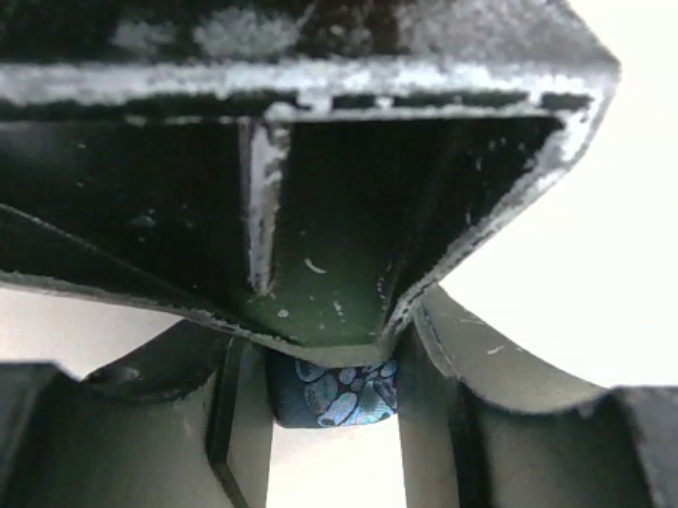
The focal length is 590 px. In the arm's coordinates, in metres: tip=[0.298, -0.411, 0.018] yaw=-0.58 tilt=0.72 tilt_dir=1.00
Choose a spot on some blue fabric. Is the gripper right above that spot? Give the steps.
Blue fabric: pixel (312, 395)
Going straight down, the gripper lands at: (335, 262)
Gap right in the image: about -0.005 m
Gap up in the image: about -0.019 m
Image right, in the arm's axes = (cos(yaw), sin(yaw)) = (cos(-0.58), sin(-0.58)) = (0.836, -0.548)
Image up, in the arm's axes = (-sin(yaw), cos(yaw)) = (0.548, 0.836)
Move = gap right * image right + gap up * image up = -0.005 * (0.836, -0.548) + (-0.019) * (0.548, 0.836) = (-0.015, -0.013) m
New position = tip + move = (0.298, -0.411) + (-0.015, -0.013) = (0.283, -0.424) m
Distance to move = sqrt((-0.015)^2 + (-0.013)^2) = 0.01985 m
Lined up (within 0.02 m)? 0.01985 < 0.02, so yes
